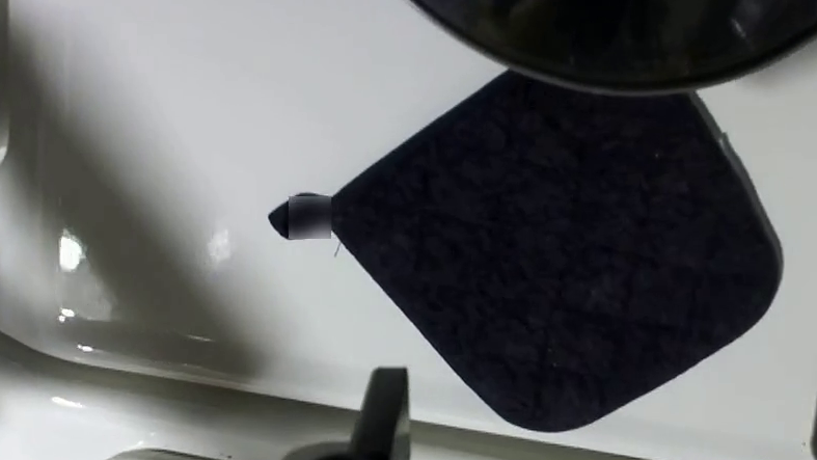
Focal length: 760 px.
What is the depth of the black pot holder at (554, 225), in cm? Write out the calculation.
Real size ≈ 16.1 cm
Edge pixels: (416, 327), (722, 148)
Apparent size = √((722 - 416)² + (327 - 148)²) = 355 px
Depth = focal length × real size / apparent size = 760 × 16.1 / 355 = 34.5 cm
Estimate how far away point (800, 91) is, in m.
0.336
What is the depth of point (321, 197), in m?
0.341
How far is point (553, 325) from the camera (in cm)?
36.5
